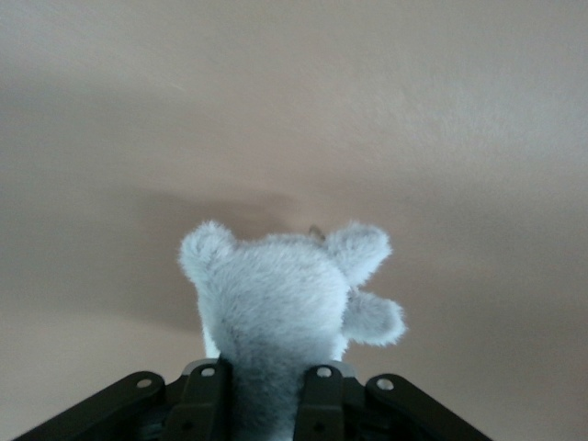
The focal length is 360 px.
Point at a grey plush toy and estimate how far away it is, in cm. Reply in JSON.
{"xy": [282, 305], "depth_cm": 12.3}
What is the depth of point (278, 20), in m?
0.197
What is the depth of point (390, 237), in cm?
24.3
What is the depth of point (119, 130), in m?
0.205
